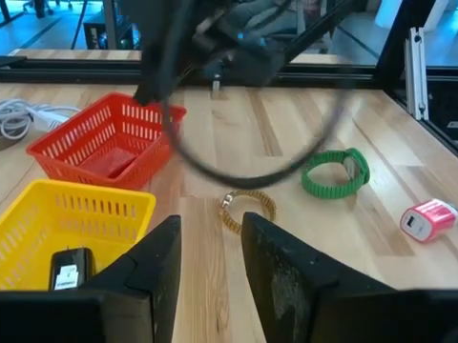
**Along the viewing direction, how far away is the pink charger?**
The pink charger sits 28.1 cm from the camera.

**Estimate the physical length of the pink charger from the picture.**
End to end, the pink charger spans about 4.6 cm.

